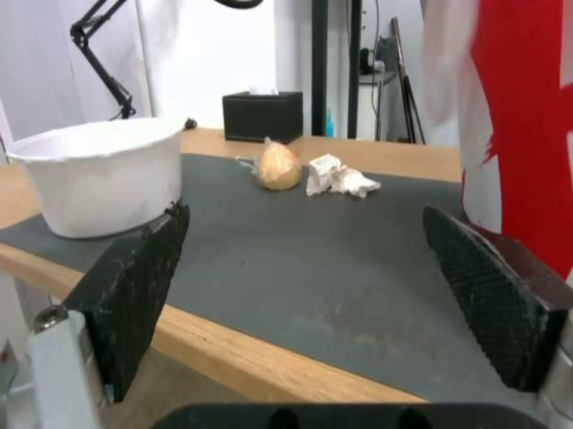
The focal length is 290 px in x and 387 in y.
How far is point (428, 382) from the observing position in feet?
0.703

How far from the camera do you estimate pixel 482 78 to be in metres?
0.216

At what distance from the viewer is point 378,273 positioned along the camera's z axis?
1.035 feet

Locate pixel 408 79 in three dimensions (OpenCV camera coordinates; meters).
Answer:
(1.080, -0.886, 2.565)

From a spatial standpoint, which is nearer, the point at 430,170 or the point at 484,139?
the point at 484,139

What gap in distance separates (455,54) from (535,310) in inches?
8.01

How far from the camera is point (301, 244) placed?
0.366 metres

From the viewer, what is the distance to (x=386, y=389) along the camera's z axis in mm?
210

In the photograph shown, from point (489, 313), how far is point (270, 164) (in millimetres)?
428

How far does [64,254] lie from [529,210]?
0.485 metres

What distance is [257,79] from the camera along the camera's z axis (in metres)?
0.904

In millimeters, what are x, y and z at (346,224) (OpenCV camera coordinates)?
(83, 13, 404)

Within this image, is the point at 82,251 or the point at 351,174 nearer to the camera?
the point at 82,251

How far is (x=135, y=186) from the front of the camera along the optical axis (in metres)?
0.384

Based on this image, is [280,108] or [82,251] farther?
[280,108]

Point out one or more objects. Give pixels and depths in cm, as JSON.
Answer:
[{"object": "beige wrapped ball", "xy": [279, 168], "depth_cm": 49.6}, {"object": "crumpled white napkin", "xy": [339, 177], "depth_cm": 48.3}]

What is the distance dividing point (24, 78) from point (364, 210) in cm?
126.3

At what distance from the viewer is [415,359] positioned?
23.0cm
